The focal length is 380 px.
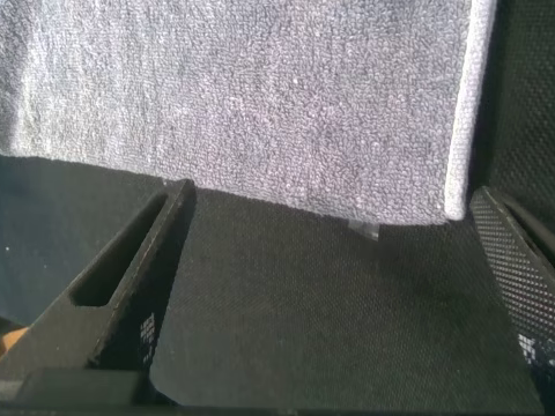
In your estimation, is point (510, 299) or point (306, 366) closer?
point (510, 299)

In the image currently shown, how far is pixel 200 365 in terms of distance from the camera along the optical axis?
248 mm

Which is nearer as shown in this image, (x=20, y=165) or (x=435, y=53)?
(x=435, y=53)

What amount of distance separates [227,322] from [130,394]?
0.544ft

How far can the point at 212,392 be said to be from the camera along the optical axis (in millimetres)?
250

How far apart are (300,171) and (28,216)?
0.839ft

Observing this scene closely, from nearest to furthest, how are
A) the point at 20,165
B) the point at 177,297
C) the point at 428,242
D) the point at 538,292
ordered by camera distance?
1. the point at 538,292
2. the point at 428,242
3. the point at 177,297
4. the point at 20,165

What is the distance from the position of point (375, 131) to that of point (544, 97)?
0.055m

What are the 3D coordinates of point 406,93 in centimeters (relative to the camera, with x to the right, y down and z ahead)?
(4.6, -4.1, 13.2)

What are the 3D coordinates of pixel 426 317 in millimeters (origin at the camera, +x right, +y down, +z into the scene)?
(64, 47, 157)

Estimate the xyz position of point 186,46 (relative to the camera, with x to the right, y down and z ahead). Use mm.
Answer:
(-41, -74, 175)

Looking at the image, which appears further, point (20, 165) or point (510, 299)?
point (20, 165)

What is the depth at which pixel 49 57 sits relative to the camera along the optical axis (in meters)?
0.227

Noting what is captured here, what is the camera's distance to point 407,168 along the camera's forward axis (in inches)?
5.39

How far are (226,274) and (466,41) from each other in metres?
0.160

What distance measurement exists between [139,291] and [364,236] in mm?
103

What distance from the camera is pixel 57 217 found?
0.943 ft

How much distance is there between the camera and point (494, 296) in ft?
0.461

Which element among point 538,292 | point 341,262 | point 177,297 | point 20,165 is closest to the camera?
point 538,292

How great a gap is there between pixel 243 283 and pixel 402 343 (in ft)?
0.291

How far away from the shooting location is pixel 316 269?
0.180 metres

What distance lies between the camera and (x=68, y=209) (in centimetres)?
27.7

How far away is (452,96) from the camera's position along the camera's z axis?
124 millimetres
